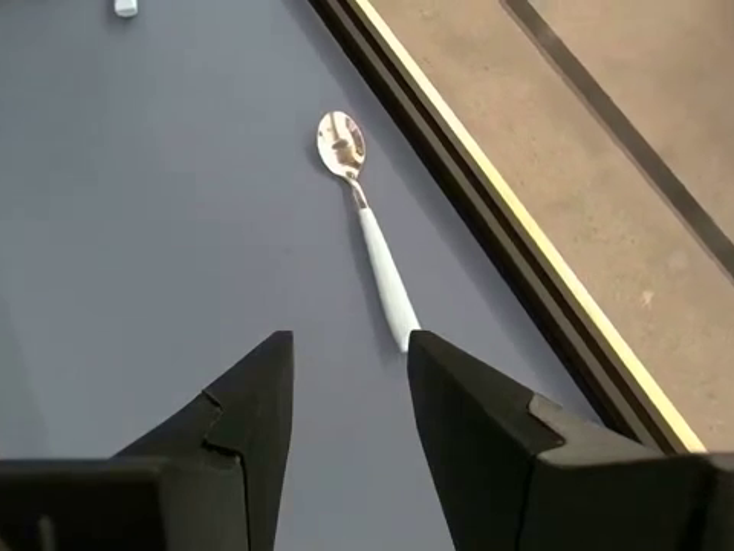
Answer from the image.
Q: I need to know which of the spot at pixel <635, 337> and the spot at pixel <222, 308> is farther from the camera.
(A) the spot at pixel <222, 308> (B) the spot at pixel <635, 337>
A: B
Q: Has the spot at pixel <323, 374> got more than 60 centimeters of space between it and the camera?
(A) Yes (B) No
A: B
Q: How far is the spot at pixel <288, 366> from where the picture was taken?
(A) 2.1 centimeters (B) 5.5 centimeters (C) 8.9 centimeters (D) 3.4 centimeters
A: C
